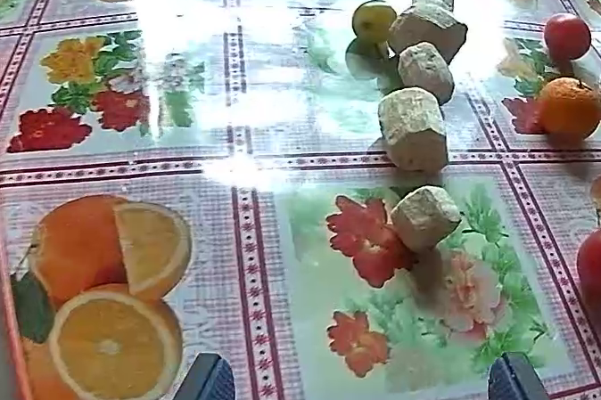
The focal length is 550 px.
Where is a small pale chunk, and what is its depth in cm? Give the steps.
Pixel: (409, 113)
Opposite edges: (404, 87), (422, 171)
Span in the image = √((422 - 404)² + (171 - 87)²) = 86 px
Real span ≈ 3.8 cm
Distance from the camera = focal length · real span / span in the image = 550 · 3.8 / 86 = 24.3 cm
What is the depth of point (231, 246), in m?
0.202
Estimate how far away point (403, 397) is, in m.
0.175
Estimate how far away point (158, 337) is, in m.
0.174
